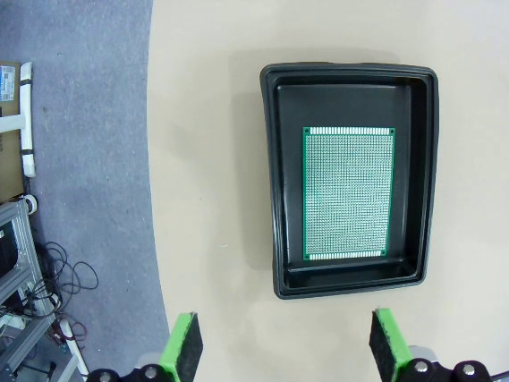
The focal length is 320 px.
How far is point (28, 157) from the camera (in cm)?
101.1
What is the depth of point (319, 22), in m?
0.225
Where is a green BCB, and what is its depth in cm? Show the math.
Location: (348, 192)
Endpoints: (303, 193), (392, 193)
Apparent span = 392 − 303 = 89 px
Physical span ≈ 8.0 cm
Depth = focal length × physical span / apparent span = 320 × 8.0 / 89 = 28.8 cm
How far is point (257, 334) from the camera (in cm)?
32.2
